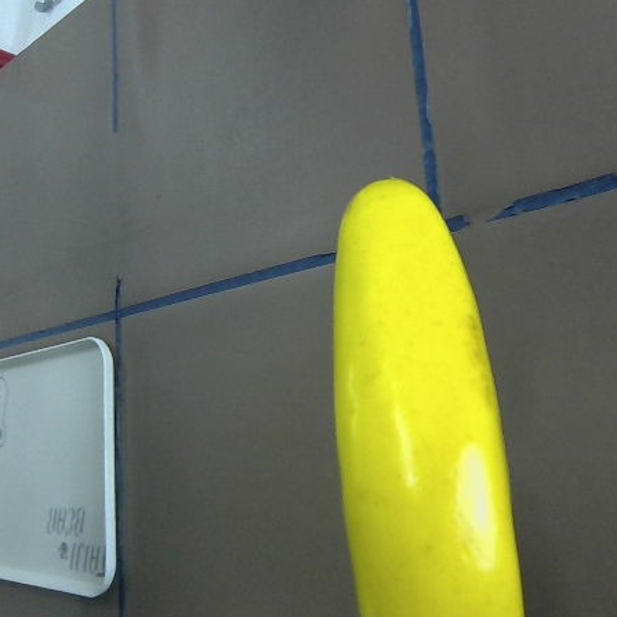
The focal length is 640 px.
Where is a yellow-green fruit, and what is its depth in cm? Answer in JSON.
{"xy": [427, 498], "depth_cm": 13.6}
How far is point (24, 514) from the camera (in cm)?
76.3
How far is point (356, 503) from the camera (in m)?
0.145
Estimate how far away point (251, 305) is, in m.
0.559
